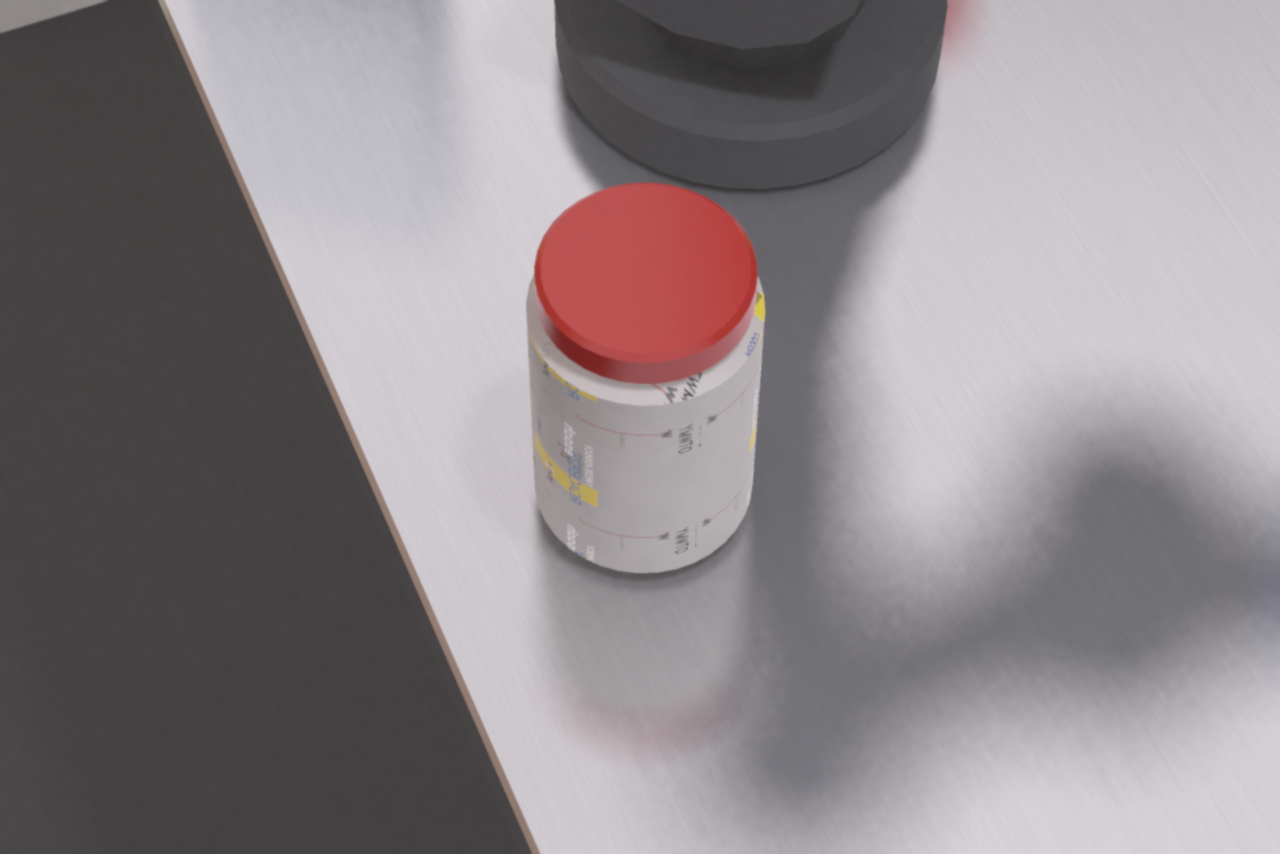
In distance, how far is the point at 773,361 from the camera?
0.96 meters

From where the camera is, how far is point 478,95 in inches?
40.54

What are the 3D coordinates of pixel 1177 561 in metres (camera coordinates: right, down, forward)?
(0.176, 0.044, 0.923)

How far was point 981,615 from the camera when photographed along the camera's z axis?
2.989 feet

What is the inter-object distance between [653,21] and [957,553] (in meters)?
0.23

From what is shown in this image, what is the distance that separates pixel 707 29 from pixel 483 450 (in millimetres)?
162

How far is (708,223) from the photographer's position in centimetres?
84.2

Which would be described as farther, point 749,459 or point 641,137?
point 641,137

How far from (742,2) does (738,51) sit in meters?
0.05

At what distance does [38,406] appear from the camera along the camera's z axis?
5.974ft

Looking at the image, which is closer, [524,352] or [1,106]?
[524,352]

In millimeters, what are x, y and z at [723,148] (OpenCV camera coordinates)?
(29, -98, 984)

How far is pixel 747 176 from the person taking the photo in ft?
3.27

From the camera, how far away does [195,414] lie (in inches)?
71.57

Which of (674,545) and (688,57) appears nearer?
(674,545)

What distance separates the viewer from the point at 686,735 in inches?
34.91

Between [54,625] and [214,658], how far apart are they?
0.10 meters
